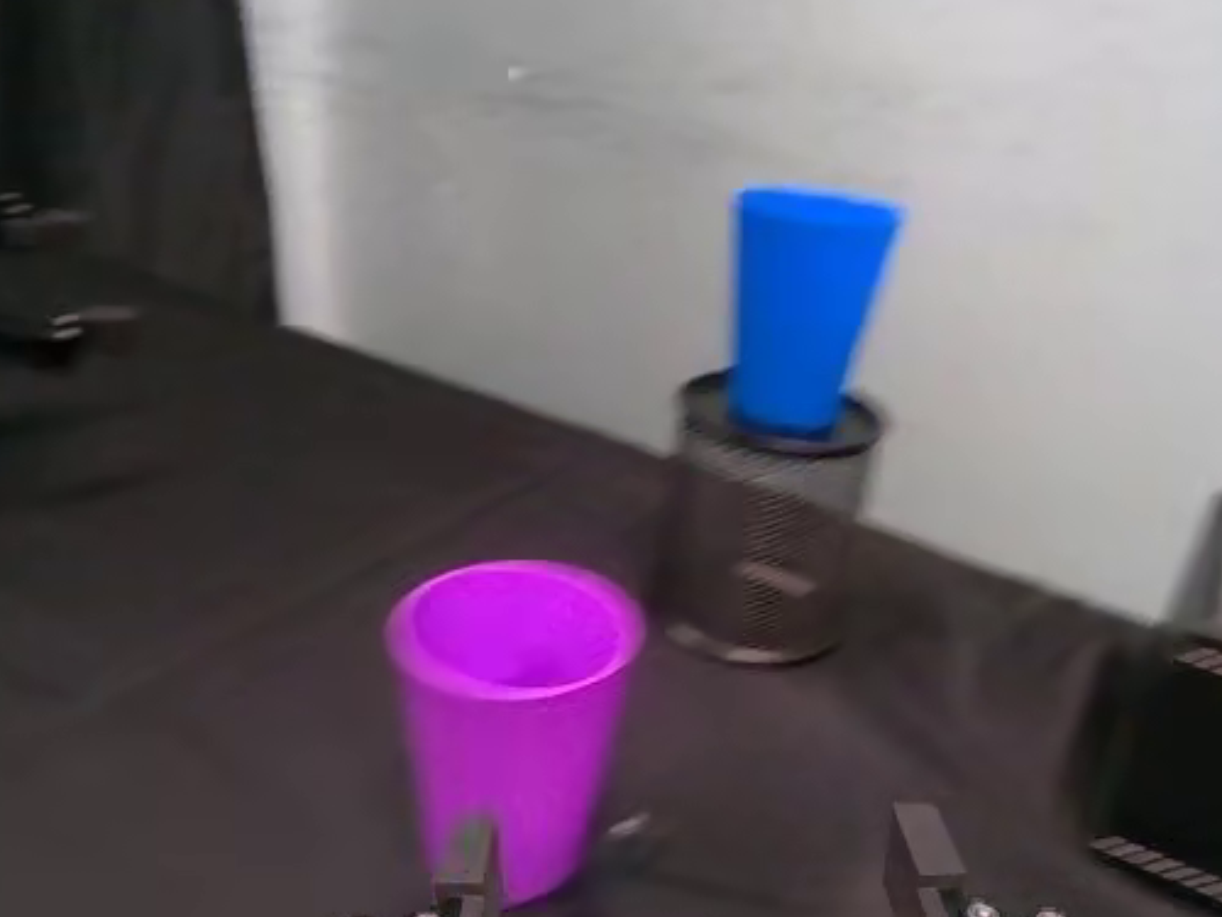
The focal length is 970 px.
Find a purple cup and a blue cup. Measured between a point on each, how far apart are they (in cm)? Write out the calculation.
Purple cup: at (514, 720), depth ≈ 22.9 cm
Blue cup: at (812, 311), depth ≈ 34.7 cm
Offset in the image plane ≈ 15.5 cm
Depth offset = 34.7 − 22.9 = 11.8 cm
Total distance = √(offset in the image plane² + depth offset²) = √(15.5² + 11.8²) = 19.5 cm
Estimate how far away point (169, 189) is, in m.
0.941
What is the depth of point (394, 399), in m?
0.620
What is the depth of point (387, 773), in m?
0.314
